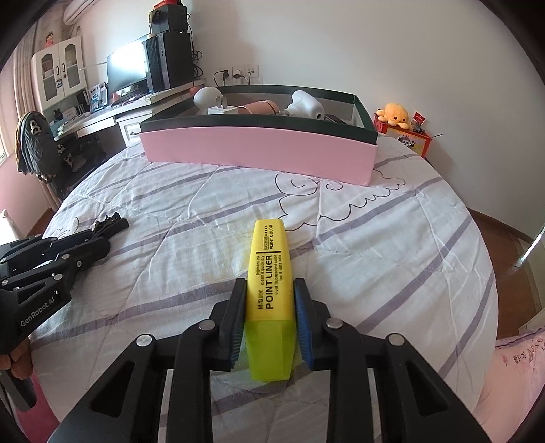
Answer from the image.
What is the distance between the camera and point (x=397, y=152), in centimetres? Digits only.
24.7
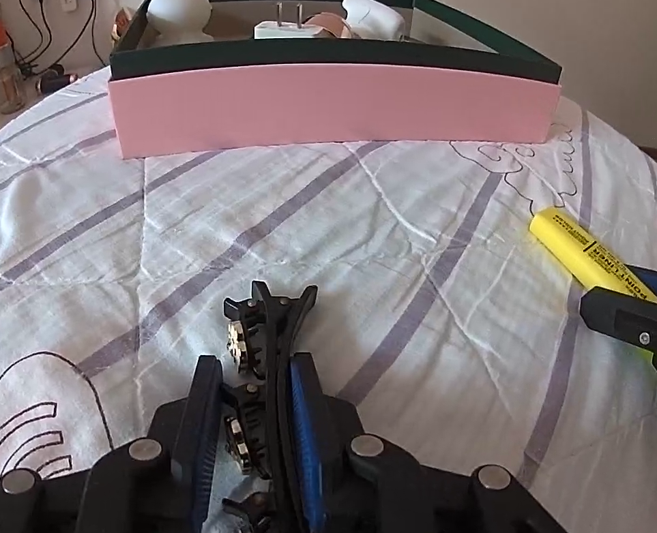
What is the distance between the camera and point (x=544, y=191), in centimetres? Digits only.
21.6
